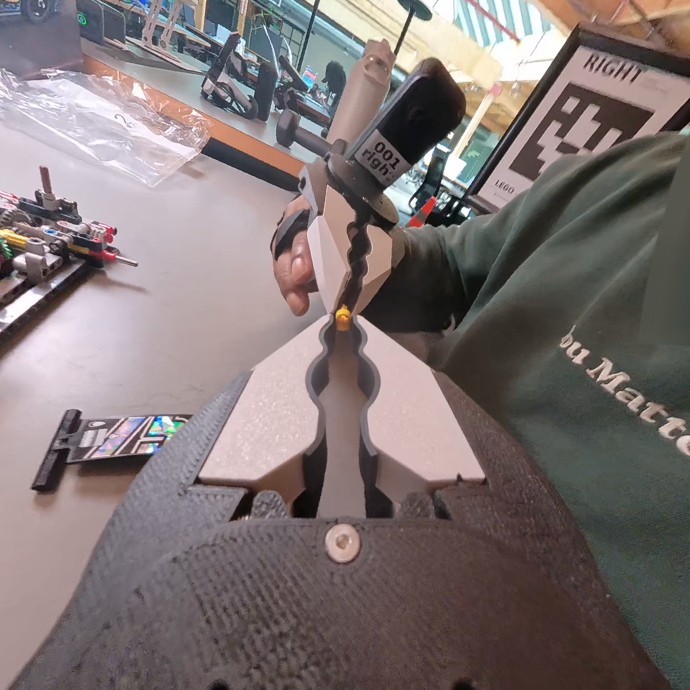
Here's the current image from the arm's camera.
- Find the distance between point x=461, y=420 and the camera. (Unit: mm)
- 79 mm.
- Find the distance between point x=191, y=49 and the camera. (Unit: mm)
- 3866 mm.
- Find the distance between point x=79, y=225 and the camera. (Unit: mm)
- 229 mm.
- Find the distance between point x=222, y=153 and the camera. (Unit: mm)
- 576 mm.
